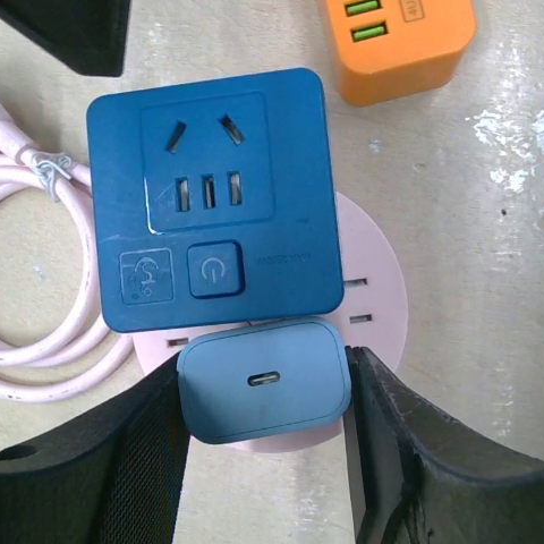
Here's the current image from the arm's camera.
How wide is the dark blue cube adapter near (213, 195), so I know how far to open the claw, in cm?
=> Best guess: 5.7 cm.
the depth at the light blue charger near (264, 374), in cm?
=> Its depth is about 12.1 cm.
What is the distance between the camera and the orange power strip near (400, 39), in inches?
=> The orange power strip near (400, 39) sits about 6.6 in away.
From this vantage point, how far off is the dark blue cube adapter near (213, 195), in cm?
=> 11.4 cm, roughly.
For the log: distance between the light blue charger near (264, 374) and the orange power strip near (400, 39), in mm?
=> 125 mm
